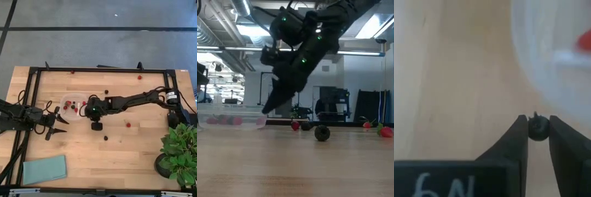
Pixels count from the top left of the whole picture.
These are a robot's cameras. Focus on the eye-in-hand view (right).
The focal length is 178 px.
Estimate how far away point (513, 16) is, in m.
0.17
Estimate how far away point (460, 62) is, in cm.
15.6
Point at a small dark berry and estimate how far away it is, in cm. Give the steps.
Pixel: (538, 128)
Opposite edges: (538, 115), (538, 140)
Size in the image = 140 − 115 = 25 px
Physical size ≈ 1.6 cm
Distance = focal length × physical size / size in the image = 178 × 1.6 / 25 = 11.4 cm
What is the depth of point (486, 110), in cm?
15.1
